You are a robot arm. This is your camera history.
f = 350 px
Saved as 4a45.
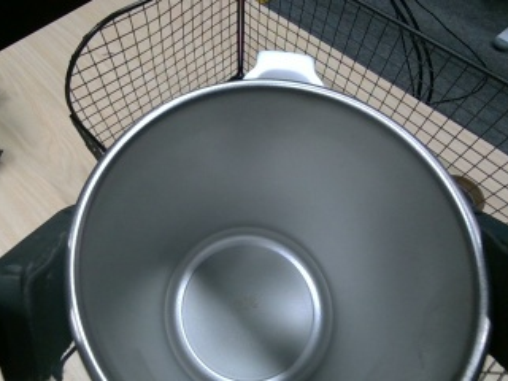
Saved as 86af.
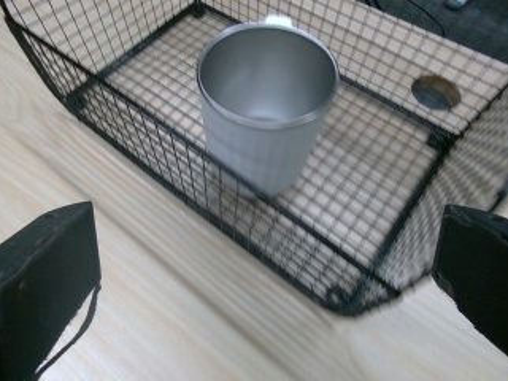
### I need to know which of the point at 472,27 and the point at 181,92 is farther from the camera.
point at 472,27

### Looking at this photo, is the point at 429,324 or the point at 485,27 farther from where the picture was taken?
point at 485,27

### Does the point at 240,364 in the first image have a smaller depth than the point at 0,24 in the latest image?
Yes.

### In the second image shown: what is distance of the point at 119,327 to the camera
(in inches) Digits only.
9.5

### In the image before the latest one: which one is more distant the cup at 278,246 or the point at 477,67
point at 477,67

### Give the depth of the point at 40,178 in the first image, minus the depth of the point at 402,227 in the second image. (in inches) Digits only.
3.1

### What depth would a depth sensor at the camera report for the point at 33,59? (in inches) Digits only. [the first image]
17.3

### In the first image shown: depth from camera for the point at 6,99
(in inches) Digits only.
16.1

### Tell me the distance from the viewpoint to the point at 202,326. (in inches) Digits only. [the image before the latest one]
3.9

